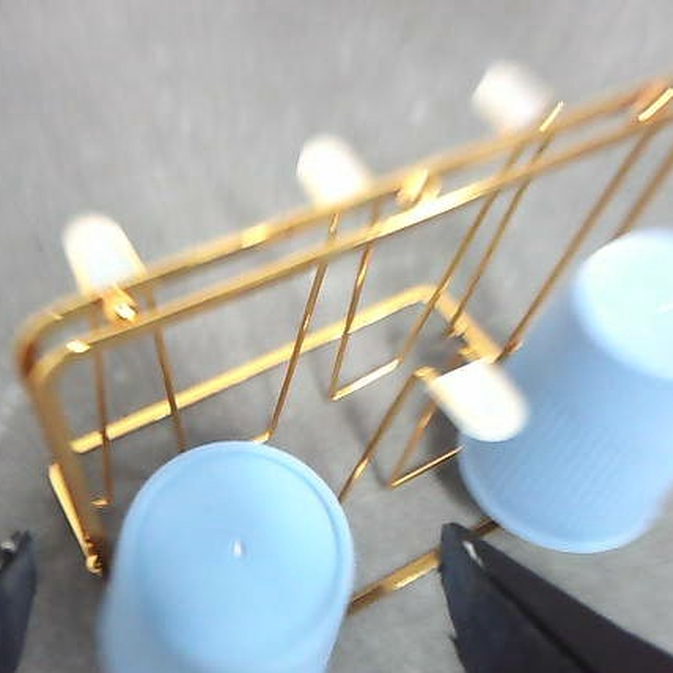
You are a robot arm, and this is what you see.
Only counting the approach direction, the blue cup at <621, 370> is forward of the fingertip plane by 9.9 centimeters.
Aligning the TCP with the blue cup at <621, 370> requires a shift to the right.
